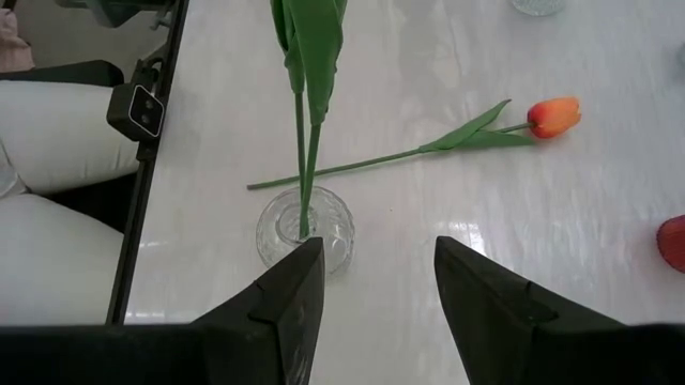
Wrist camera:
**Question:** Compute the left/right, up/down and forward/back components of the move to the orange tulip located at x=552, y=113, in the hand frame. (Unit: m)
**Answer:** 0.176 to the right, 0.014 up, 0.225 forward

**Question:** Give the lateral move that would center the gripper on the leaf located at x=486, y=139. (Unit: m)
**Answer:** 0.121 to the right

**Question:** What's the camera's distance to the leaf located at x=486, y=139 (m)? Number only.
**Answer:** 0.330

